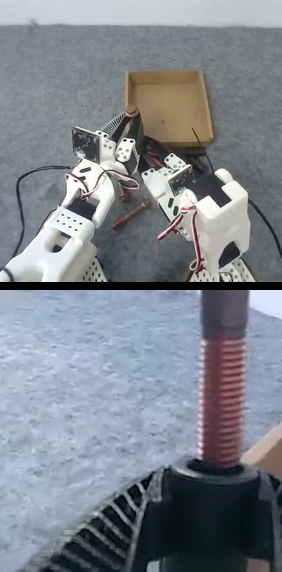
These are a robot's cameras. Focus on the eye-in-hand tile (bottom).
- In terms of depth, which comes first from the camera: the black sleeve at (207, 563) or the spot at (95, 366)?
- The black sleeve at (207, 563), by the look of it.
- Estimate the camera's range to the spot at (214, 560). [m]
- Close to 0.119 meters.
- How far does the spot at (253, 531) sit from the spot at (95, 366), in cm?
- Around 25.5 centimeters.
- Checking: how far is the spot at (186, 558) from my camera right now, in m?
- Estimated at 0.120 meters.
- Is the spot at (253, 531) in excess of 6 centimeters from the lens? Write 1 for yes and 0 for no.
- 1
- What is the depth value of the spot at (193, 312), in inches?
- About 17.9 inches from the camera.
